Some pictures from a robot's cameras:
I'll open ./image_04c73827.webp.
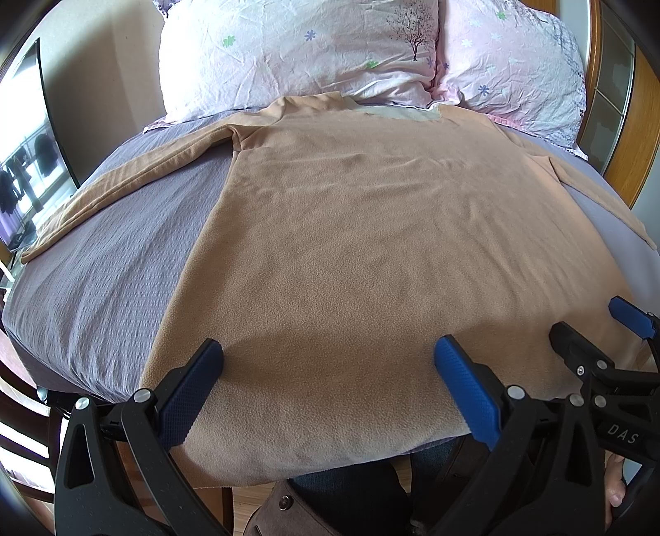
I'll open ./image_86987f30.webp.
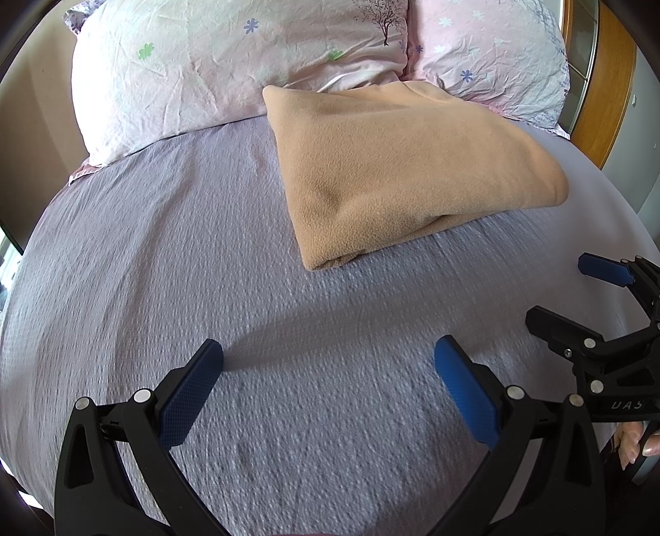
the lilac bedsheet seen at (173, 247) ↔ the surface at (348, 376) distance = 14.5 cm
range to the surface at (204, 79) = 22.2 cm
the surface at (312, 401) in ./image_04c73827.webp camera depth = 9.8 cm
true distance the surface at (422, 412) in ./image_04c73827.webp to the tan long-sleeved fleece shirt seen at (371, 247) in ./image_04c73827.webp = 9.3 cm
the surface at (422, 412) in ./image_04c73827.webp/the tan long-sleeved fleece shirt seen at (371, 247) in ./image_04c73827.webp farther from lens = the tan long-sleeved fleece shirt seen at (371, 247) in ./image_04c73827.webp
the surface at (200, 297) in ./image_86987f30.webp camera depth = 13.7 cm
